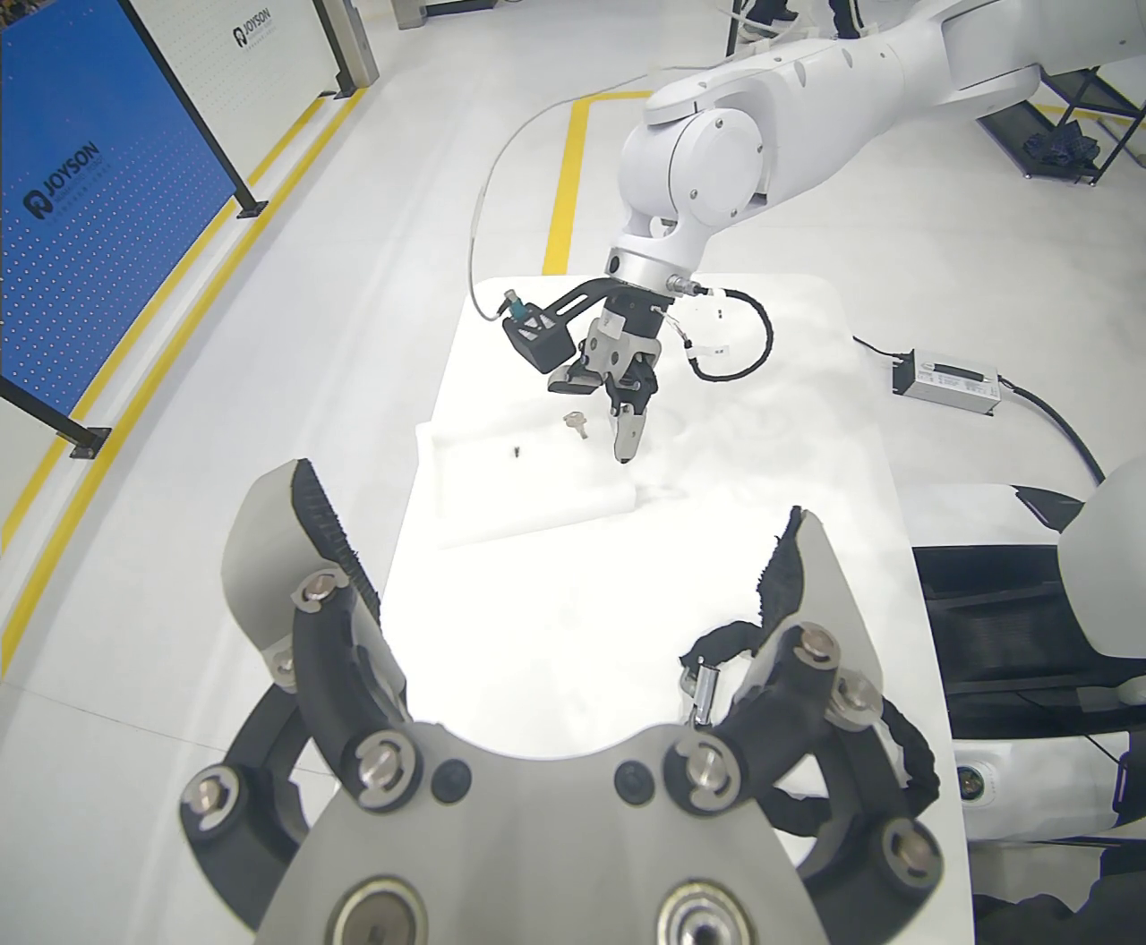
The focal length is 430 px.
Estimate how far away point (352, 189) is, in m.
2.26
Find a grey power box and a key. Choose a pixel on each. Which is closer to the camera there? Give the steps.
Grey power box: at (949, 388), depth ≈ 118.7 cm
Key: at (576, 421), depth ≈ 56.7 cm
Compare the depths: 56.7 < 118.7
Answer: key
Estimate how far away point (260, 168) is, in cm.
240.9
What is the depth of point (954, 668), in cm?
68.9
